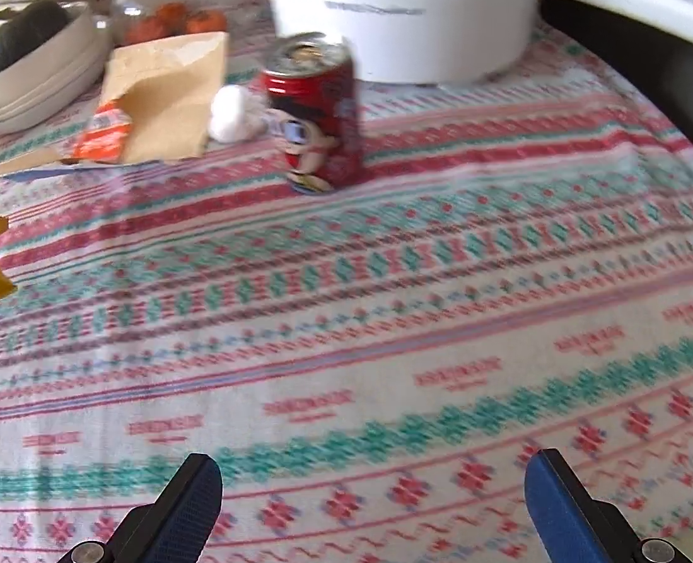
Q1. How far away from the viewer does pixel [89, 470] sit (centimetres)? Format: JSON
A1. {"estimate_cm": 17.5}

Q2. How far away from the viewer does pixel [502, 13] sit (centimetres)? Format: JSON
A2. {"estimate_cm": 25.2}

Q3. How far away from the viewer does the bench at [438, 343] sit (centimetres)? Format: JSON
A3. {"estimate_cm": 19.9}

